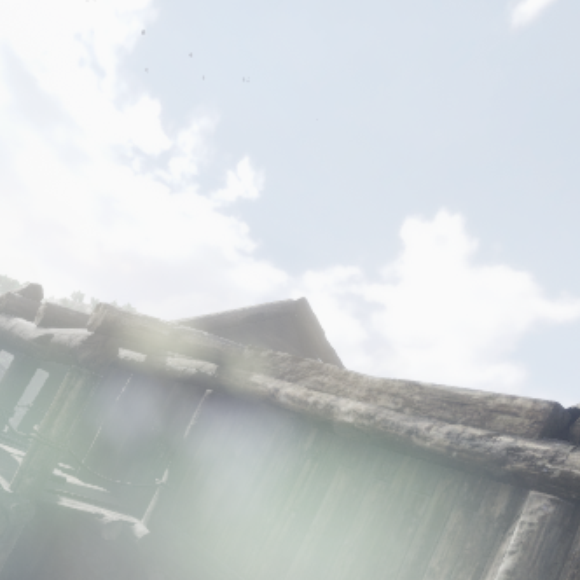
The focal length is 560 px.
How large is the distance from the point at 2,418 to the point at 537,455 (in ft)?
24.3

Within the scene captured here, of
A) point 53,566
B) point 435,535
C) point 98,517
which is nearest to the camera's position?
point 435,535

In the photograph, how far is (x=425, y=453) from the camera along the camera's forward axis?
19.2 feet

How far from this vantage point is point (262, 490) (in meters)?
6.82

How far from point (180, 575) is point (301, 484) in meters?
2.12

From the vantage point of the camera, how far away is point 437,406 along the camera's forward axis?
20.1 ft

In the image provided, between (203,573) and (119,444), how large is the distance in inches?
134

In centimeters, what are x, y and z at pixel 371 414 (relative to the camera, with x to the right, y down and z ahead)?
(90, 146, 646)

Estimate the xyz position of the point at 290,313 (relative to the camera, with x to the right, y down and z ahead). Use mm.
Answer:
(-42, 746, 15722)

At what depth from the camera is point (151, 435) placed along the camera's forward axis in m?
8.78

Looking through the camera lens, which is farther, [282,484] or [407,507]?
[282,484]

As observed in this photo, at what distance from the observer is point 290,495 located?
6.57 metres

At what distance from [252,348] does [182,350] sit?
1.10 m

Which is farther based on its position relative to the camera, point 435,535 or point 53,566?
point 53,566

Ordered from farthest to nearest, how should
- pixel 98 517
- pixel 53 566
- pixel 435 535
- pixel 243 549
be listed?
1. pixel 53 566
2. pixel 98 517
3. pixel 243 549
4. pixel 435 535

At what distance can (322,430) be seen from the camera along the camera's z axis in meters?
6.88

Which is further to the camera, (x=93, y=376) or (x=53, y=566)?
(x=53, y=566)

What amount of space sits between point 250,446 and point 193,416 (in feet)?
4.33

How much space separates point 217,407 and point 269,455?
4.52ft

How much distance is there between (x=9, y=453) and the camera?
8593 mm

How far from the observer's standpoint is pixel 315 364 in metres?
7.57

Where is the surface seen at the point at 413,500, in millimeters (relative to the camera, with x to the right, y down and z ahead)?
(1240, 2168, 5687)

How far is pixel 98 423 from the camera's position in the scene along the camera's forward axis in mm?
10061
